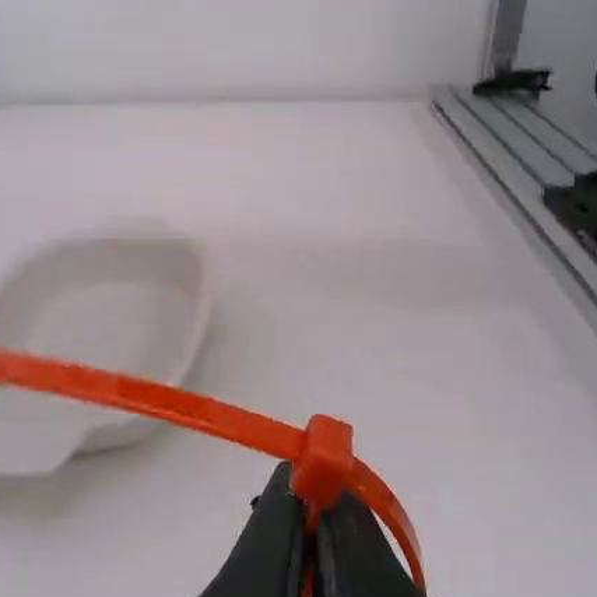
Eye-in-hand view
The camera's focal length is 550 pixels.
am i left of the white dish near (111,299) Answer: No.
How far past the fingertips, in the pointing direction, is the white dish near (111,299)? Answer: 28 cm.
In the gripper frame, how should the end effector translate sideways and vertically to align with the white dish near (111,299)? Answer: Left 14 cm, down 11 cm.
